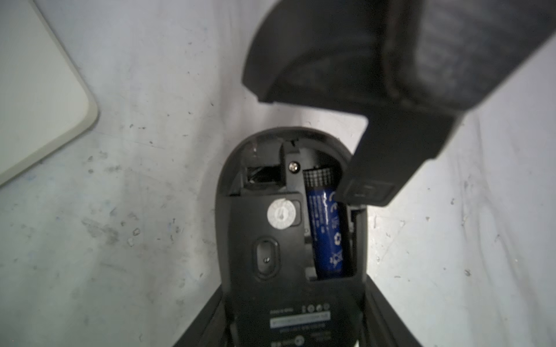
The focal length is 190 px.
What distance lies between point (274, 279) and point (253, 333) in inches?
0.75

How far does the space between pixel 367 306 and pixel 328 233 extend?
3.3cm

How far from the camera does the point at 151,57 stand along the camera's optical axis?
10.1 centimetres

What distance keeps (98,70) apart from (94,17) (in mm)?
28

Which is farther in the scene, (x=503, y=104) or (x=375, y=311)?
(x=503, y=104)

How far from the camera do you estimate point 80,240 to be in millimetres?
91

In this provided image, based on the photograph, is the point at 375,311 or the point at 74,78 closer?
the point at 375,311

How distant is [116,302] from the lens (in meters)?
0.090

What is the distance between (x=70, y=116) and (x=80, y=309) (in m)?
0.085

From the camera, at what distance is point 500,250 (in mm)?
108

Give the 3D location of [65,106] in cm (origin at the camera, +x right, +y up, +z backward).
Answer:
(-10.5, 3.0, -9.4)

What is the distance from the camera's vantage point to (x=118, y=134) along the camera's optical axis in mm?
97

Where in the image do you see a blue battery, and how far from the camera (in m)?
[326, 234], 0.066 m

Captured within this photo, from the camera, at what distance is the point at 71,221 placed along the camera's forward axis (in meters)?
0.091

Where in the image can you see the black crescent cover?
[316, 60]

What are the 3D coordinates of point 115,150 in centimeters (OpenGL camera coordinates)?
(-8.3, 1.1, -9.6)

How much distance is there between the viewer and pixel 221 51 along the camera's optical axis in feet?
0.345

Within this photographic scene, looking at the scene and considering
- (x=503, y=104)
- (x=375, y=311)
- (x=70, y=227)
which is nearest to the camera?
(x=375, y=311)

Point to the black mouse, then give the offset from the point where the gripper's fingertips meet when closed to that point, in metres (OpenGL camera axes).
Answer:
(270, 240), offset (-0.005, 0.030, 0.031)

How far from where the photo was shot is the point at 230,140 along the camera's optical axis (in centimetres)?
10.1
